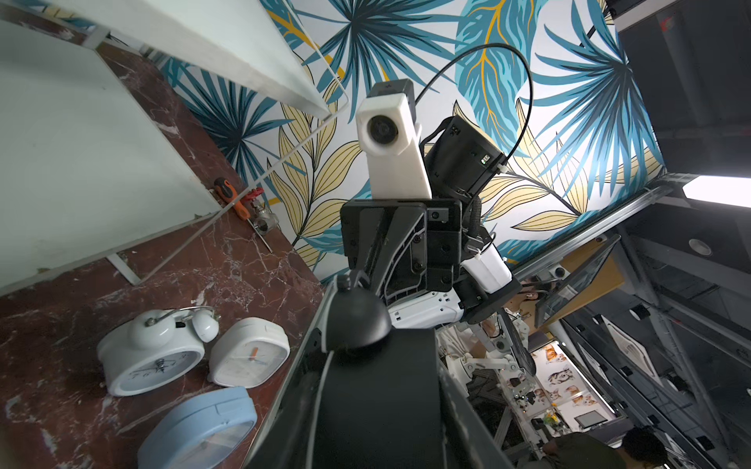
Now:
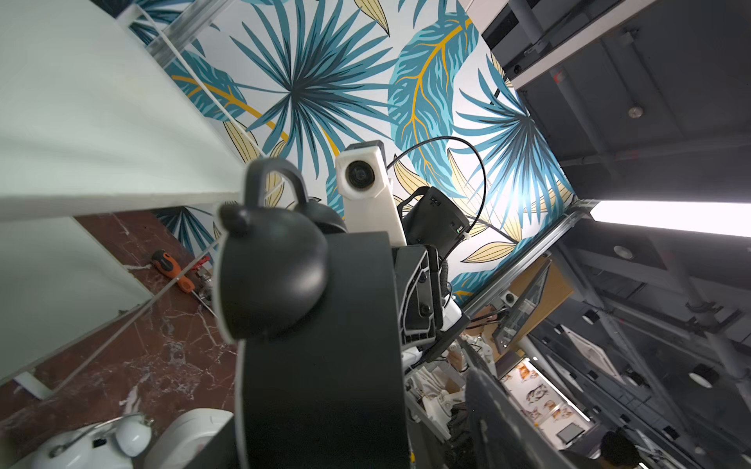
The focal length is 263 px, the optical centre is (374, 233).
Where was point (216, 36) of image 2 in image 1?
out of view
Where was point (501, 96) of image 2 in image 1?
[596, 37]
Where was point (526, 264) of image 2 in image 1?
[585, 239]
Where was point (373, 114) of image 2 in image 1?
[438, 52]
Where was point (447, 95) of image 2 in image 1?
[528, 32]
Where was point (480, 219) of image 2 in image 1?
[541, 183]
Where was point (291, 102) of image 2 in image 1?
[351, 34]
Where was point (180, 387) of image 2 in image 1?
[237, 300]
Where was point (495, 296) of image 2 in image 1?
[543, 268]
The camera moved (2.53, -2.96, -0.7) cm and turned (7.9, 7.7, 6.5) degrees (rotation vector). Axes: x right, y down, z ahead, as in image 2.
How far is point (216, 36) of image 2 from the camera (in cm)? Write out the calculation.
Match in image 1: out of view, so can't triangulate
Depth by eye ~ 65.7 cm
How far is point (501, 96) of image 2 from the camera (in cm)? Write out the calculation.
Match in image 1: (596, 37)
Lens distortion: small, but non-square pixels can throw off triangulation
Depth by eye ~ 73.0 cm
